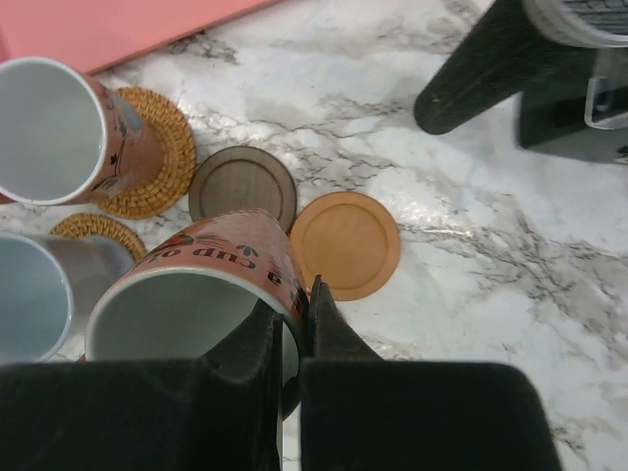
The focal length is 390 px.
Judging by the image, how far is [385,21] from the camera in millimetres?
302

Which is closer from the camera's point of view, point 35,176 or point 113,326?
point 113,326

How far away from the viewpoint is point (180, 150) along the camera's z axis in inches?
12.38

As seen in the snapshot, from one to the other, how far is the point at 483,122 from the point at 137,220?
0.297 meters

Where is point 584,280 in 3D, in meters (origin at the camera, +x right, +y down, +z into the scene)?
(0.221, 0.035, 0.314)

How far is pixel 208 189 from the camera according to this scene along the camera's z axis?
31.7 centimetres

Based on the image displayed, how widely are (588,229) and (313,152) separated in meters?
0.232

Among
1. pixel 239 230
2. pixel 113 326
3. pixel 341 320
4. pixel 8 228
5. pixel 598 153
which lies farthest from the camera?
pixel 8 228

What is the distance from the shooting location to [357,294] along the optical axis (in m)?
0.318

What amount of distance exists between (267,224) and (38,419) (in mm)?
150

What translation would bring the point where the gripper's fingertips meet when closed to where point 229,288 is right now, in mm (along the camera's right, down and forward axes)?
(-34, 4, 26)

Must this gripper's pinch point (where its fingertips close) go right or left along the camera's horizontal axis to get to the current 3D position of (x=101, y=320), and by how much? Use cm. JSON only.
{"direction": "left", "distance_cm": 6.0}

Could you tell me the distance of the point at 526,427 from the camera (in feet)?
0.100

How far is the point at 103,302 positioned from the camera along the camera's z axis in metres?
0.112

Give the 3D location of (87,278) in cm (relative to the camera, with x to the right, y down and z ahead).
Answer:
(-15.2, 2.7, 25.4)

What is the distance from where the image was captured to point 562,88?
25.9cm

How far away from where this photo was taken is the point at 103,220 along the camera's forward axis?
32.6 centimetres

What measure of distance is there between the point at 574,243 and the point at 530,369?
4.39 inches

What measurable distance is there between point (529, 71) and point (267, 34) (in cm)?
22.1

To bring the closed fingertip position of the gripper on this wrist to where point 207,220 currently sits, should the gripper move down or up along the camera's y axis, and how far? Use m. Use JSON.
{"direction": "up", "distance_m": 0.027}

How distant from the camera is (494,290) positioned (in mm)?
319

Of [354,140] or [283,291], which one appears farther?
[354,140]

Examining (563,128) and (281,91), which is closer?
(563,128)

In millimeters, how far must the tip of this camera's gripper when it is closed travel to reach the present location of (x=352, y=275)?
172

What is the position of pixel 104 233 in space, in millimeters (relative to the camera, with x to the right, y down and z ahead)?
(-181, -4, 326)

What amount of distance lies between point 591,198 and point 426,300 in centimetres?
15.5

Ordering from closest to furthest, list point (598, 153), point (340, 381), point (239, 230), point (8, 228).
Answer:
1. point (340, 381)
2. point (239, 230)
3. point (598, 153)
4. point (8, 228)
